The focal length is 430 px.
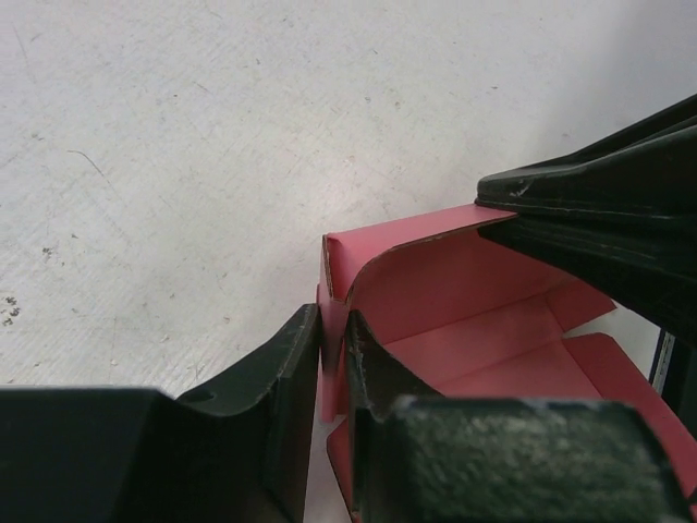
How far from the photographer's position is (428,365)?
7.56 inches

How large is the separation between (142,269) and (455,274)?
5.16 inches

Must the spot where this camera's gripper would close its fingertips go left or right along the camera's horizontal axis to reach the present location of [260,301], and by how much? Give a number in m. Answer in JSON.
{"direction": "left", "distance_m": 0.033}

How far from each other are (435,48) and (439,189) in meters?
0.104

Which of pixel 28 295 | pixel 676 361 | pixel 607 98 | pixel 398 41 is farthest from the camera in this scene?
pixel 607 98

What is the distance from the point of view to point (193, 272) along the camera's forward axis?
187 mm

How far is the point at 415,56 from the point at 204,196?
0.526 ft

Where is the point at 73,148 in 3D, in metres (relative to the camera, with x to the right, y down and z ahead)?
(-0.125, -0.054, 0.194)

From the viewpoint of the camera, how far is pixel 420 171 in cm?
23.4

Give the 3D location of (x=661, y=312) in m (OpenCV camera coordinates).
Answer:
(0.072, 0.010, 0.097)

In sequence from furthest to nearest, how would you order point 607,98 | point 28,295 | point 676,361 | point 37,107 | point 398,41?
point 607,98, point 398,41, point 676,361, point 37,107, point 28,295

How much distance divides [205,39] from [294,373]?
0.215 metres

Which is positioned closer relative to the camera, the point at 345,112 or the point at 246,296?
the point at 246,296

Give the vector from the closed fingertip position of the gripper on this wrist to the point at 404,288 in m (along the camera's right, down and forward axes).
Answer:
(0.027, -0.009, 0.013)

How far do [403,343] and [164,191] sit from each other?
13.0 centimetres

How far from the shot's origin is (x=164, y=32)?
22.9cm

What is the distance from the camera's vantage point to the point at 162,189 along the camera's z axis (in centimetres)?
19.7

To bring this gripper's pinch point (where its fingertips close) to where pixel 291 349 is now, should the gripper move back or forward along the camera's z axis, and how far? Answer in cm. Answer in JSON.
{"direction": "back", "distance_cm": 4.8}

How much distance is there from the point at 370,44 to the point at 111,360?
223 millimetres

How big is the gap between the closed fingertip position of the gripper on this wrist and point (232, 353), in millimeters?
55

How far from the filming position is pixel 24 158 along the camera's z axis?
188 mm

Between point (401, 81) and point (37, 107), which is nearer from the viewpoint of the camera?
point (37, 107)

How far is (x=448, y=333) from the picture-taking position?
0.199 metres

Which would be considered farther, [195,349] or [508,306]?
[508,306]

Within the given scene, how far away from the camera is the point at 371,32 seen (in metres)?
0.264

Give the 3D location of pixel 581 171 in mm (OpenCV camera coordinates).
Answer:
(59, -24, 106)

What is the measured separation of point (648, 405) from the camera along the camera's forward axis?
189 millimetres
